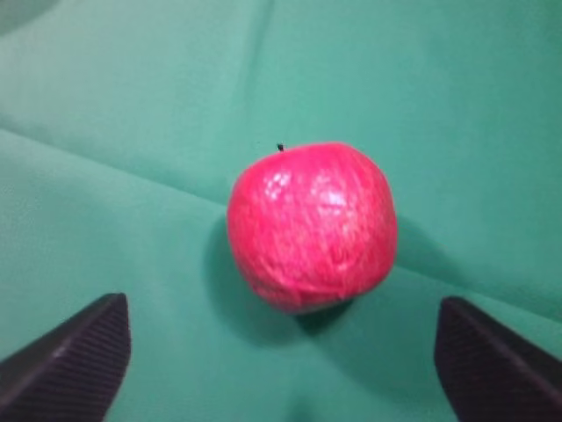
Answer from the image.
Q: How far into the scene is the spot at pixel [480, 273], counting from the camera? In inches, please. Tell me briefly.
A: The spot at pixel [480, 273] sits about 9.6 inches away.
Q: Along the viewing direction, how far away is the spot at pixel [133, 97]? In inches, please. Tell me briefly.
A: Looks like 10.1 inches.
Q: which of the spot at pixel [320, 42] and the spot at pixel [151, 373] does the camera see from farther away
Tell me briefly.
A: That's the spot at pixel [320, 42].
